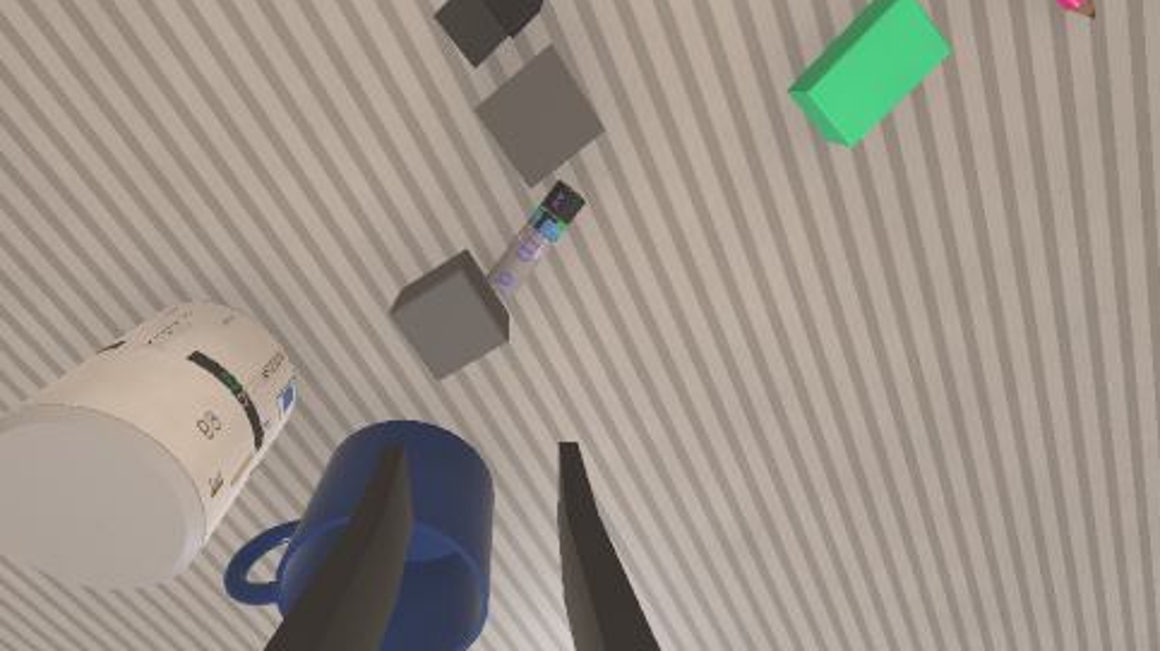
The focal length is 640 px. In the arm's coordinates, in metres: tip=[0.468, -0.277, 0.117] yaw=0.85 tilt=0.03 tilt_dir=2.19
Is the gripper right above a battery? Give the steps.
Battery: at (536, 239)
Spot straight below the gripper: (496, 322)
Gap right in the picture ~ 0.017 m
Gap up in the picture ~ 0.029 m
Picture right, in the arm's axes = (cos(yaw), sin(yaw)) = (cos(0.85), sin(0.85)) = (0.660, 0.751)
Picture up, in the arm's axes = (-sin(yaw), cos(yaw)) = (-0.751, 0.660)
Move = gap right * picture right + gap up * picture up = 0.017 * (0.660, 0.751) + 0.029 * (-0.751, 0.660) = (-0.011, 0.032) m
Target = tip + move = (0.468, -0.277) + (-0.011, 0.032) = (0.457, -0.245) m
Length of the move = sqrt((-0.011)**2 + 0.032**2) = 0.034 m
Lined up (within 0.02 m)? 0.034 >= 0.02, so no
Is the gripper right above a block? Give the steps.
Block: at (452, 315)
Spot straight below the gripper: (496, 322)
Gap right in the picture ~ -0.017 m
Gap up in the picture ~ 0.004 m
Picture right, in the arm's axes = (cos(yaw), sin(yaw)) = (cos(0.85), sin(0.85)) = (0.660, 0.751)
Picture up, in the arm's axes = (-sin(yaw), cos(yaw)) = (-0.751, 0.660)
Move = gap right * picture right + gap up * picture up = -0.017 * (0.660, 0.751) + 0.004 * (-0.751, 0.660) = (-0.014, -0.010) m
Target = tip + move = (0.468, -0.277) + (-0.014, -0.010) = (0.454, -0.287) m
Length of the move = sqrt((-0.014)**2 + (-0.010)**2) = 0.017 m
Lined up (within 0.02 m)? 0.017 < 0.02, so yes
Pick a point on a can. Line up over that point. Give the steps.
Can: at (135, 448)
Spot straight below the gripper: (496, 322)
Gap right in the picture ~ -0.109 m
Gap up in the picture ~ -0.012 m
Picture right, in the arm's axes = (cos(yaw), sin(yaw)) = (cos(0.85), sin(0.85)) = (0.660, 0.751)
Picture up, in the arm's axes = (-sin(yaw), cos(yaw)) = (-0.751, 0.660)
Move = gap right * picture right + gap up * picture up = -0.109 * (0.660, 0.751) + (-0.012) * (-0.751, 0.660) = (-0.063, -0.090) m
Target = tip + move = (0.468, -0.277) + (-0.063, -0.090) = (0.405, -0.367) m
Length of the move = sqrt((-0.063)**2 + (-0.090)**2) = 0.110 m
Lined up before moving (within 0.02 m)? 0.110 >= 0.02, so no
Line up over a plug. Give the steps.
Plug: at (493, 1)
Spot straight below the gripper: (496, 322)
Gap right in the picture ~ 0.003 m
Gap up in the picture ~ 0.110 m
Picture right, in the arm's axes = (cos(yaw), sin(yaw)) = (cos(0.85), sin(0.85)) = (0.660, 0.751)
Picture up, in the arm's axes = (-sin(yaw), cos(yaw)) = (-0.751, 0.660)
Move = gap right * picture right + gap up * picture up = 0.003 * (0.660, 0.751) + 0.110 * (-0.751, 0.660) = (-0.081, 0.075) m
Target = tip + move = (0.468, -0.277) + (-0.081, 0.075) = (0.387, -0.202) m
Length of the move = sqrt((-0.081)**2 + 0.075**2) = 0.110 m
Lined up before moving (within 0.02 m)? 0.110 >= 0.02, so no
